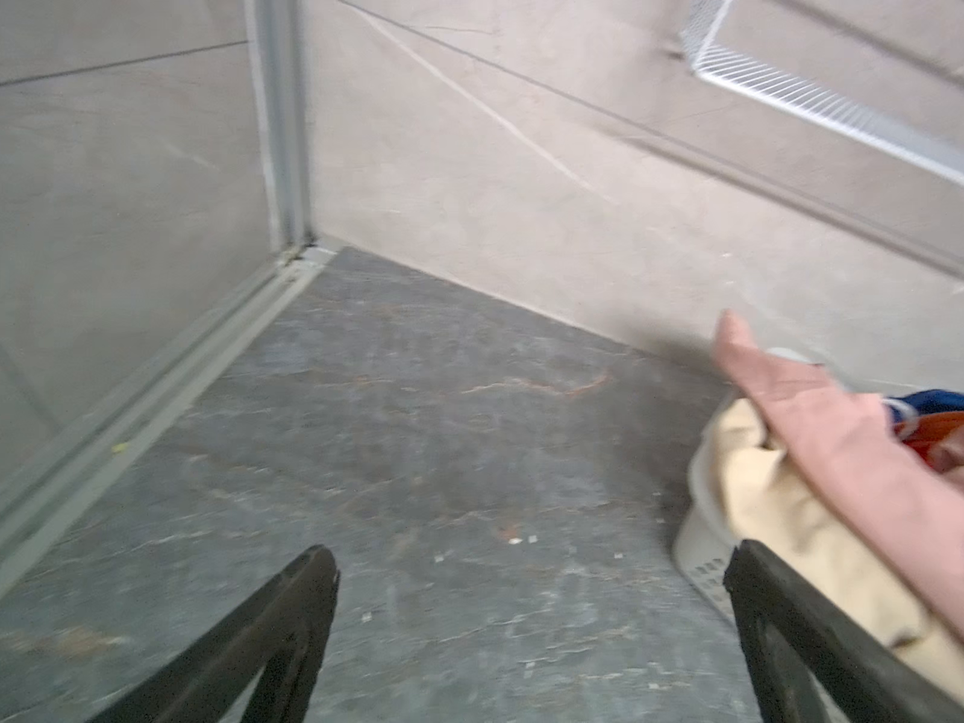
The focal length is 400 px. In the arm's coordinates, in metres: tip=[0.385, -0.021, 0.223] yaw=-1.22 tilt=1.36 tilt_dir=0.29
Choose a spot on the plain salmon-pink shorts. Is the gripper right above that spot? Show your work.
Plain salmon-pink shorts: pixel (958, 531)
Where the gripper would land: below the image
Error right in the image ≈ 0.231 m
Error up in the image ≈ 0.058 m
Image right, in the arm's axes = (cos(yaw), sin(yaw)) = (cos(-1.22), sin(-1.22)) = (0.344, -0.939)
Image up, in the arm's axes = (-sin(yaw), cos(yaw)) = (0.939, 0.344)
Move = error right · image right + error up · image up = 0.231 · (0.344, -0.939) + 0.058 · (0.939, 0.344) = (0.134, -0.197) m
Goal = tip + move = (0.385, -0.021) + (0.134, -0.197) = (0.519, -0.218) m
Length of the move = √(0.134² + (-0.197)²) = 0.238 m
Lined up (within 0.02 m)? 0.238 ≥ 0.02, so no
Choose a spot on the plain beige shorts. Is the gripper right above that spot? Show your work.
Plain beige shorts: pixel (766, 495)
Where the gripper would land: below the image
Error right in the image ≈ 0.168 m
Error up in the image ≈ 0.092 m
Image right, in the arm's axes = (cos(yaw), sin(yaw)) = (cos(-1.22), sin(-1.22)) = (0.344, -0.939)
Image up, in the arm's axes = (-sin(yaw), cos(yaw)) = (0.939, 0.344)
Move = error right · image right + error up · image up = 0.168 · (0.344, -0.939) + 0.092 · (0.939, 0.344) = (0.144, -0.126) m
Goal = tip + move = (0.385, -0.021) + (0.144, -0.126) = (0.529, -0.147) m
Length of the move = √(0.144² + (-0.126)²) = 0.191 m
Lined up (within 0.02 m)? 0.191 ≥ 0.02, so no
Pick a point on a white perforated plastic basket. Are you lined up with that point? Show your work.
White perforated plastic basket: pixel (702, 567)
Where the gripper would land: below the image
Error right in the image ≈ 0.185 m
Error up in the image ≈ 0.096 m
Image right, in the arm's axes = (cos(yaw), sin(yaw)) = (cos(-1.22), sin(-1.22)) = (0.344, -0.939)
Image up, in the arm's axes = (-sin(yaw), cos(yaw)) = (0.939, 0.344)
Move = error right · image right + error up · image up = 0.185 · (0.344, -0.939) + 0.096 · (0.939, 0.344) = (0.154, -0.141) m
Goal = tip + move = (0.385, -0.021) + (0.154, -0.141) = (0.539, -0.162) m
Length of the move = √(0.154² + (-0.141)²) = 0.209 m
Lined up (within 0.02 m)? 0.209 ≥ 0.02, so no
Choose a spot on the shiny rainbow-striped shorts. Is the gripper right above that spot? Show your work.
Shiny rainbow-striped shorts: pixel (958, 417)
Where the gripper would land: below the image
Error right in the image ≈ 0.377 m
Error up in the image ≈ 0.176 m
Image right, in the arm's axes = (cos(yaw), sin(yaw)) = (cos(-1.22), sin(-1.22)) = (0.344, -0.939)
Image up, in the arm's axes = (-sin(yaw), cos(yaw)) = (0.939, 0.344)
Move = error right · image right + error up · image up = 0.377 · (0.344, -0.939) + 0.176 · (0.939, 0.344) = (0.295, -0.293) m
Goal = tip + move = (0.385, -0.021) + (0.295, -0.293) = (0.680, -0.314) m
Length of the move = √(0.295² + (-0.293)²) = 0.416 m
Lined up (within 0.02 m)? 0.416 ≥ 0.02, so no
